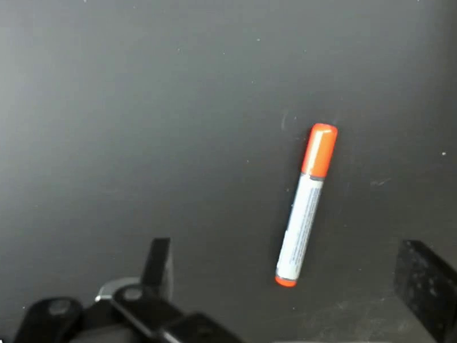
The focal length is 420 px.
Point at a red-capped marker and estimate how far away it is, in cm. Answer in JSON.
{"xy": [304, 212], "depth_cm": 31.7}
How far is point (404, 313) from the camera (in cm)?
37.0
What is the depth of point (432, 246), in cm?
34.9
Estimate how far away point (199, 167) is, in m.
0.318
